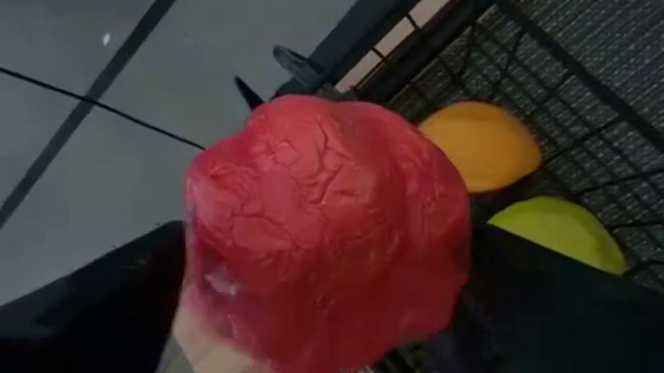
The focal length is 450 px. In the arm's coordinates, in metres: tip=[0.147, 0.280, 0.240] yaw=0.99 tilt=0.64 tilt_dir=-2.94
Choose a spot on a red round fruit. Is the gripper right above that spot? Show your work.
Red round fruit: at (327, 234)
Going straight down, the gripper lands at: (338, 246)
Gap right in the picture ≈ 0.004 m
Gap up in the picture ≈ 0.004 m
Picture right, in the arm's axes = (cos(yaw), sin(yaw)) = (cos(0.99), sin(0.99)) = (0.549, 0.836)
Picture up, in the arm's axes = (-sin(yaw), cos(yaw)) = (-0.836, 0.549)
Move = gap right × picture right + gap up × picture up = 0.004 × (0.549, 0.836) + 0.004 × (-0.836, 0.549) = (-0.001, 0.006) m
New position = tip + move = (0.147, 0.280) + (-0.001, 0.006) = (0.146, 0.286) m
Length of the move = √((-0.001)² + 0.006²) = 0.006 m
Lined up (within 0.02 m)? 0.006 < 0.02, so yes
